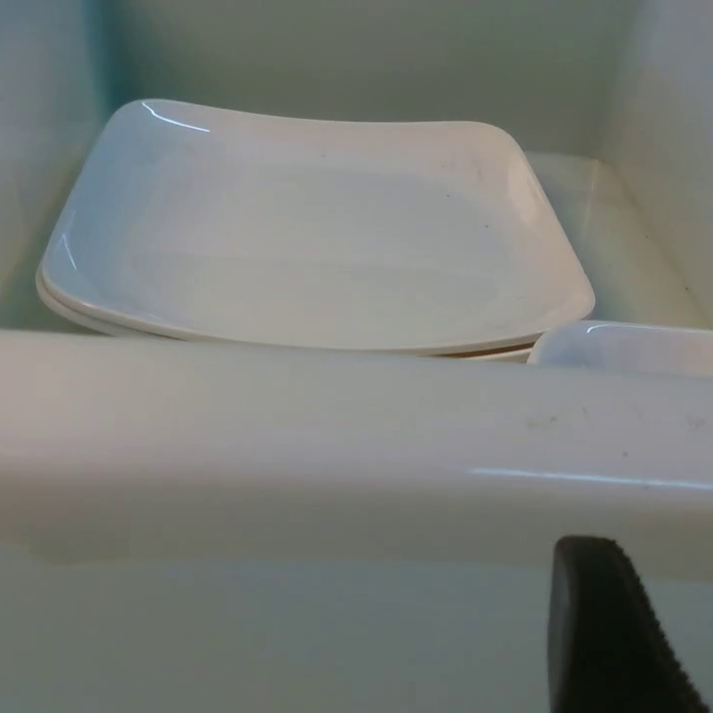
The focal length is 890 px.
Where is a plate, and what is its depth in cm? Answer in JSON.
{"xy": [260, 229], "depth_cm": 42.3}
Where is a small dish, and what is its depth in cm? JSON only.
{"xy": [599, 345], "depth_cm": 30.8}
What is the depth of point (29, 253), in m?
0.434
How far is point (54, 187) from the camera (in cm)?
46.6
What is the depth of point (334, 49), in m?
0.533
